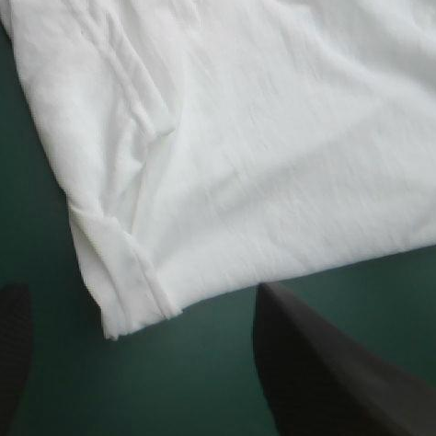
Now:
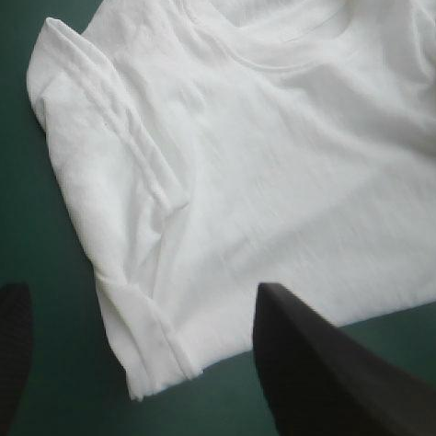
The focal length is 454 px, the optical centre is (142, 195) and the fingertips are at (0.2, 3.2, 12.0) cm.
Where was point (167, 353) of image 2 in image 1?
[145, 292]
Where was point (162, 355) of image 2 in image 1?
[140, 294]
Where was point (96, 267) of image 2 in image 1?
[68, 196]
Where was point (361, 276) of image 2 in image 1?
[354, 217]
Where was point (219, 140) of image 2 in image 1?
[211, 59]
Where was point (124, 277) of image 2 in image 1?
[100, 209]
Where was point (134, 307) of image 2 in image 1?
[111, 242]
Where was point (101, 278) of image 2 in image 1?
[75, 209]
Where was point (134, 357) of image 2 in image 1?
[110, 295]
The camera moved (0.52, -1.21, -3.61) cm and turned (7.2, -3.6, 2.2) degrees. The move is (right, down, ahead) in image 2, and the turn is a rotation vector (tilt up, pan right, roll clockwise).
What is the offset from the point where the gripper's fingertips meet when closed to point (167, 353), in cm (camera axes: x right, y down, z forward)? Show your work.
Match in image 1: (145, 292)
Lens distortion: small
Corrected for the turn = (145, 292) rotated by (-7.2, 3.6, -2.2) degrees = (179, 353)
Parallax in x = 179 - 167 = 12 px
Pixels from centre = 179 - 142 = 37 px
Depth = (focal length · move right - pixels from centre · move ahead) / parallax = (454 · 0.52 - 37 · (-3.61)) / 12 = (236.08 - (-133.57)) / 12 = 369.65 / 12 = 30.8 cm
Right of the camera = (x - centre x) · depth / focal length = (167 - 142) · 30.8 / 454 = 1.7 cm
Down from the camera = (y - centre y) · depth / focal length = (353 - 195) · 30.8 / 454 = 10.7 cm
From the fingertips = (right, down, depth) - fingertips = (1.7, 10.7, 30.8) - (0.2, 3.2, 12.0) = (1.5, 7.5, 18.8) cm
If I closed now, would that point be between the fingertips? no
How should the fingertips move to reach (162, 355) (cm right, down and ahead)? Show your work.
Match in image 1: (140, 294)
Lens distortion: small
Corrected for the turn = (140, 294) rotated by (-7.2, 3.6, -2.2) degrees = (174, 355)
Parallax in x = 174 - 162 = 12 px
Pixels from centre = 174 - 142 = 32 px
Depth = (focal length · move right - pixels from centre · move ahead) / parallax = (454 · 0.52 - 32 · (-3.61)) / 12 = (236.08 - (-115.52)) / 12 = 351.6 / 12 = 29.3 cm
Right of the camera = (x - centre x) · depth / focal length = (162 - 142) · 29.3 / 454 = 1.3 cm
Down from the camera = (y - centre y) · depth / focal length = (355 - 195) · 29.3 / 454 = 10.3 cm
From the fingertips = (right, down, depth) - fingertips = (1.3, 10.3, 29.3) - (0.2, 3.2, 12.0) = (1.1, 7.1, 17.3) cm
If I closed now, would that point be between the fingertips? no
